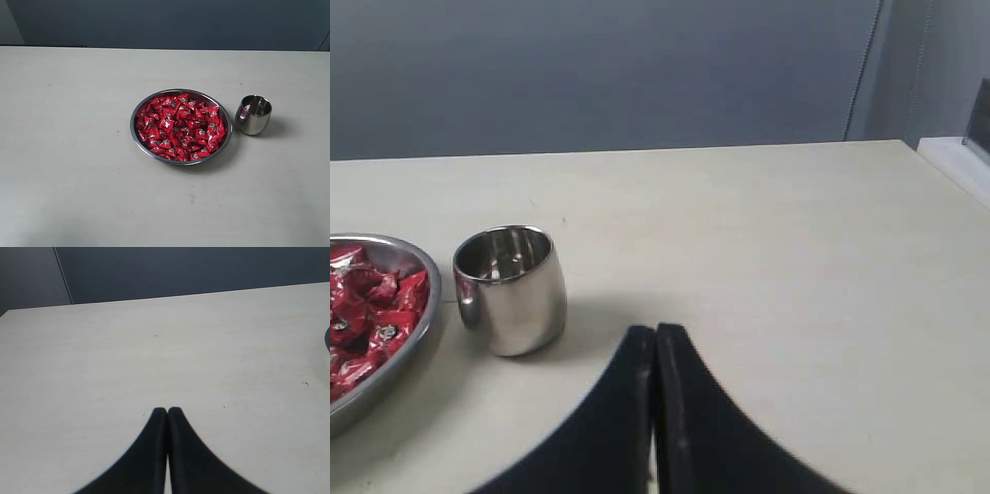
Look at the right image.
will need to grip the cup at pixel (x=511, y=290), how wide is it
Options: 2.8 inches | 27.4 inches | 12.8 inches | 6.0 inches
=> 2.8 inches
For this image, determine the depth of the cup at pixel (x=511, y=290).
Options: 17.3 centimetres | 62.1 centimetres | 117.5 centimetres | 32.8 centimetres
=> 32.8 centimetres
